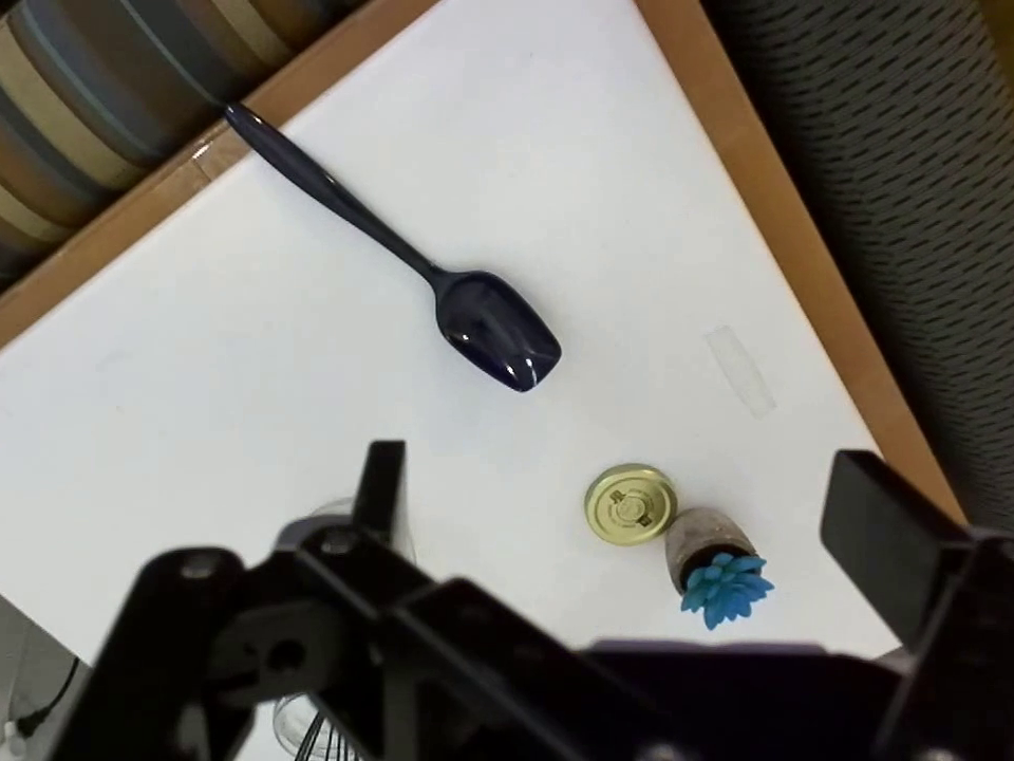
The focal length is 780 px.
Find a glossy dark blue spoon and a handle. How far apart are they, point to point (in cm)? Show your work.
Glossy dark blue spoon: at (491, 326), depth ≈ 47.4 cm
Handle: at (270, 144), depth ≈ 45.2 cm
Offset across the image ≈ 16.6 cm
Depth offset = 47.4 - 45.2 = 2.2 cm
Total distance = √(offset across the image² + depth offset²) = √(16.6² + 2.2²) = 16.7 cm
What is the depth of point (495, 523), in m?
0.58
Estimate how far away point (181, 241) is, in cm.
48.6
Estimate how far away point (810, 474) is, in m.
0.56
